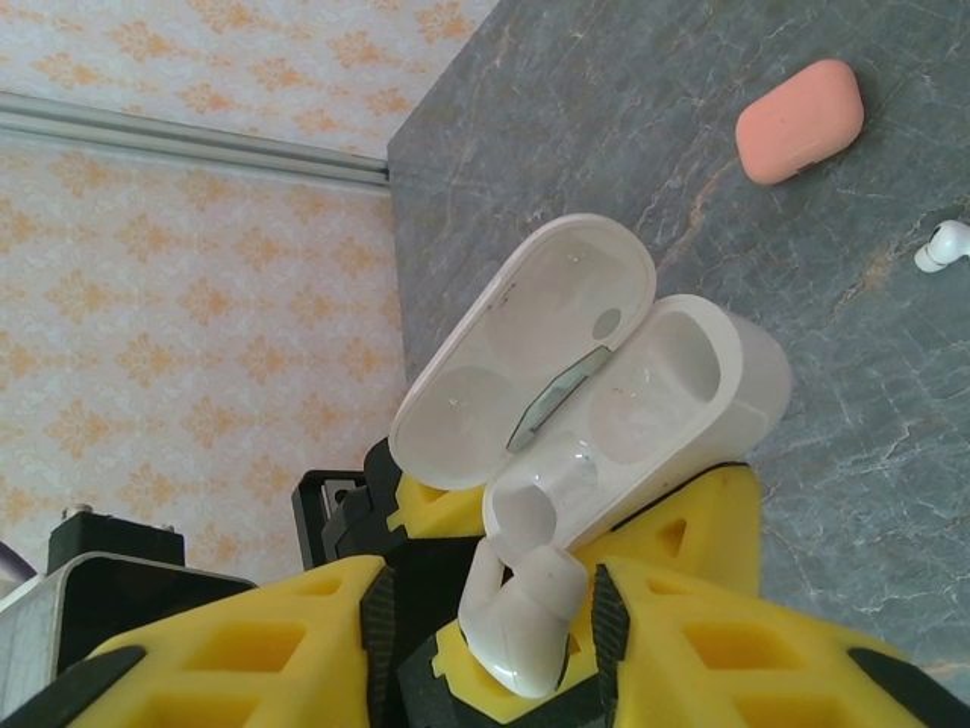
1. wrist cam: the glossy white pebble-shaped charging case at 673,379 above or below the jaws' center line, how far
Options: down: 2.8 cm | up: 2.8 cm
up: 2.8 cm
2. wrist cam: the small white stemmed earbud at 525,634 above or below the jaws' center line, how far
Down: 0.5 cm.
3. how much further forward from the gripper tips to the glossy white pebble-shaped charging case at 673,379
1.5 cm.
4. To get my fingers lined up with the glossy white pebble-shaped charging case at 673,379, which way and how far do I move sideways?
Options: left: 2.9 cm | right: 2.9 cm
right: 2.9 cm
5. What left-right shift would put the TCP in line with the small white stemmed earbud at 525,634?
Right: 0.5 cm.
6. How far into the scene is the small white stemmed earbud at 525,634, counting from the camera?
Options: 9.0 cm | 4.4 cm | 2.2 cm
9.0 cm
